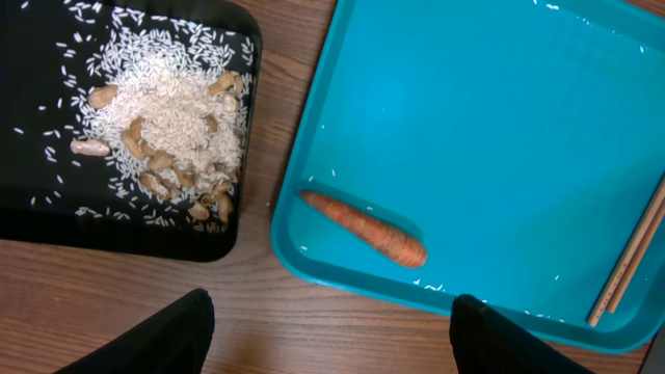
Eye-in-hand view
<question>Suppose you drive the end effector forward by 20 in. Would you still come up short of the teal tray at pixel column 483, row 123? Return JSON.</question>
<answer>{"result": false}</answer>
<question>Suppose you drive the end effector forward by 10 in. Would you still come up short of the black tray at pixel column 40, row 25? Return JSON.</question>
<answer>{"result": false}</answer>
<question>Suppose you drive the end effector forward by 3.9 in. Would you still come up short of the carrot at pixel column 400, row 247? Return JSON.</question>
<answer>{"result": true}</answer>
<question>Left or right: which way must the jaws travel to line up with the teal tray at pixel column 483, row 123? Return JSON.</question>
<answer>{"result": "right"}</answer>
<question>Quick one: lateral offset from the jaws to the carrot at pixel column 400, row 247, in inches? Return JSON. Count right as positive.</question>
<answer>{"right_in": 2.3}</answer>
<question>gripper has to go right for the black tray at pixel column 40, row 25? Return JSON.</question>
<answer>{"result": false}</answer>
